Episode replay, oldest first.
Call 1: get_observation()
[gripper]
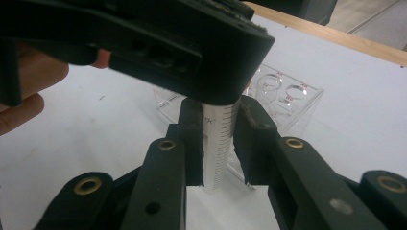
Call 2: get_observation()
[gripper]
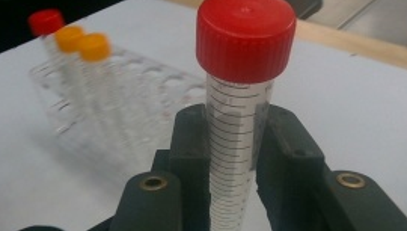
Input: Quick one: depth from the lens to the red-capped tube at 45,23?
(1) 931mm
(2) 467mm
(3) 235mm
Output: 3
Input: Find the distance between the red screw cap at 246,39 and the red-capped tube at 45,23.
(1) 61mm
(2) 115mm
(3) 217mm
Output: 3
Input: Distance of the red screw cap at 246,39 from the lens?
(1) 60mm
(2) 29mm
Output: 1
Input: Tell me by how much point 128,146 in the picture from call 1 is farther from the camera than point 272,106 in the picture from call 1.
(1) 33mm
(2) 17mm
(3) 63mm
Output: 3
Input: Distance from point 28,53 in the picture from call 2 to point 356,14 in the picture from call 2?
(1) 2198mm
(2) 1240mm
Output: 1
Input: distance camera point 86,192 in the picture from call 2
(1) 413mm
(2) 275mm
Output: 2
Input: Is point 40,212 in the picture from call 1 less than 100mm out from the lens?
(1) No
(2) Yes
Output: 1
